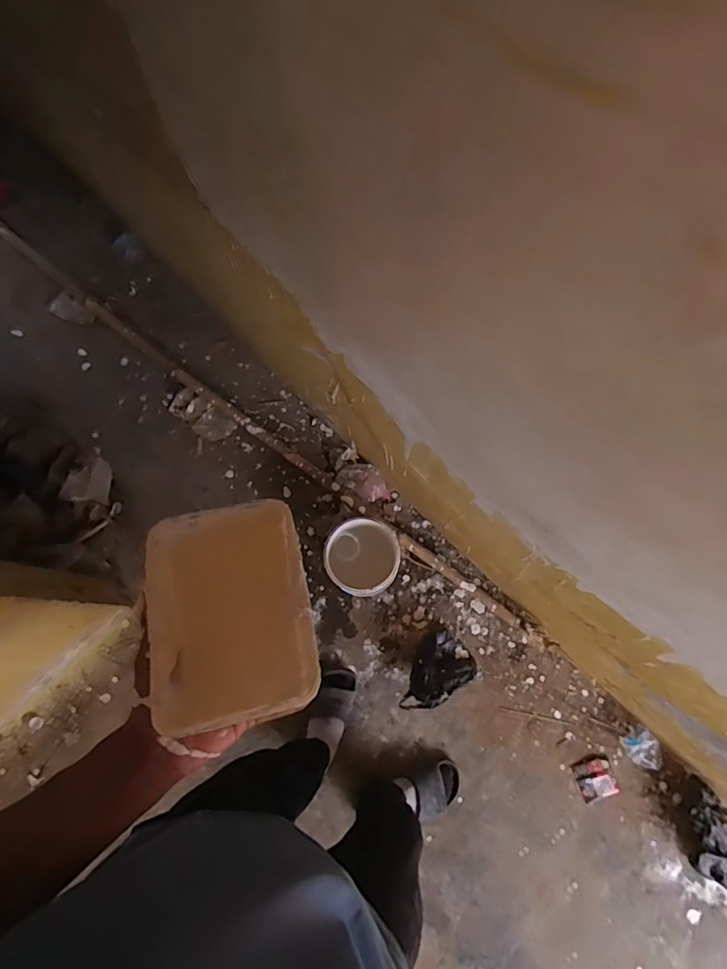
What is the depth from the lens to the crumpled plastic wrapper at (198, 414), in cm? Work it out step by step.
Edge pixels: (173, 394), (228, 437)
Actual size across the view ≈ 20.4 cm
Size in the image = √((228 - 173)² + (437 - 394)²) = 70 px
Focal length ≈ 500 px
Depth = focal length · actual size / size in the image = 500 · 20.4 / 70 = 145.7 cm
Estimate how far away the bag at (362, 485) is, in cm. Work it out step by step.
Edge pixels: (342, 467), (388, 500)
Actual size across the view ≈ 16.1 cm
Size in the image = √((388 - 342)² + (500 - 467)²) = 57 px
Depth = focal length · actual size / size in the image = 500 · 16.1 / 57 = 141.2 cm
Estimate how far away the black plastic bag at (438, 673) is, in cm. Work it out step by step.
Edge pixels: (461, 642), (398, 705)
Actual size across the view ≈ 22.4 cm
Size in the image = √((461 - 398)² + (705 - 642)²) = 89 px
Depth = focal length · actual size / size in the image = 500 · 22.4 / 89 = 125.8 cm
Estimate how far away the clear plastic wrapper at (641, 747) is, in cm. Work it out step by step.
Edge pixels: (624, 736), (659, 770)
Actual size across the view ≈ 11.9 cm
Size in the image = √((659 - 624)² + (770 - 736)²) = 49 px
Depth = focal length · actual size / size in the image = 500 · 11.9 / 49 = 121.4 cm
